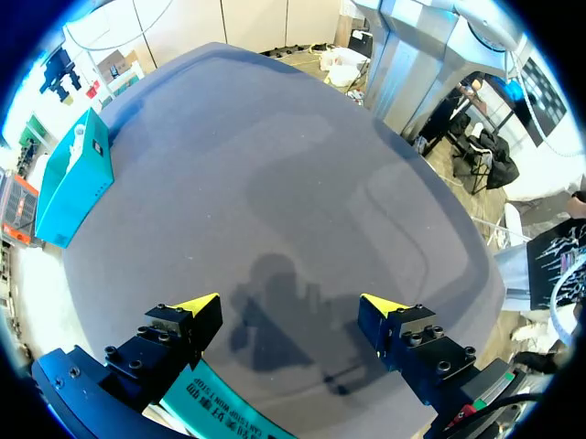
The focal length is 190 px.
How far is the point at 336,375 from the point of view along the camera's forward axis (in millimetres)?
242

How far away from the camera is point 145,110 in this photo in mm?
423

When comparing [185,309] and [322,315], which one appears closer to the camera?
[185,309]

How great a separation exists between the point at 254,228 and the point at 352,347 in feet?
0.849

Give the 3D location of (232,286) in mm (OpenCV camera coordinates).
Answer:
(-94, 99, 284)

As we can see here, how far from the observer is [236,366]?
24.1 centimetres

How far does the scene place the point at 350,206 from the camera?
13.22 inches

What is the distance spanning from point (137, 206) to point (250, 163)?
0.265 meters

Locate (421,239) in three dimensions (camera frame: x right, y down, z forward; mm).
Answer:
(259, 31, 323)

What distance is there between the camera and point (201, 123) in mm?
391

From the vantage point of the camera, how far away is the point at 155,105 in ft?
1.401

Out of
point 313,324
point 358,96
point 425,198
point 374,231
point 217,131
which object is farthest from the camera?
point 358,96

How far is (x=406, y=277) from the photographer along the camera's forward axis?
0.299 metres

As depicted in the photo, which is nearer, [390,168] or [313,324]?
[313,324]

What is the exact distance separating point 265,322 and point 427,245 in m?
0.334

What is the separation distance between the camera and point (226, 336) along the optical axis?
25.8cm

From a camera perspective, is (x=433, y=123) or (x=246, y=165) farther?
(x=433, y=123)

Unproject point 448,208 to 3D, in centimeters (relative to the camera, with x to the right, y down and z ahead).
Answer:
(37.3, -3.7, 35.0)

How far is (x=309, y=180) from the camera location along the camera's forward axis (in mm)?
348

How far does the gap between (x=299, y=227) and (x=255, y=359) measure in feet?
0.765

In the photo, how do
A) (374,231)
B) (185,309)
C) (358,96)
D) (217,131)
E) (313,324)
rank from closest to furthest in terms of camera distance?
(185,309) → (313,324) → (374,231) → (217,131) → (358,96)

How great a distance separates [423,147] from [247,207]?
5.248ft

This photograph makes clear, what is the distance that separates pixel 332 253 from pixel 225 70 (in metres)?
0.664
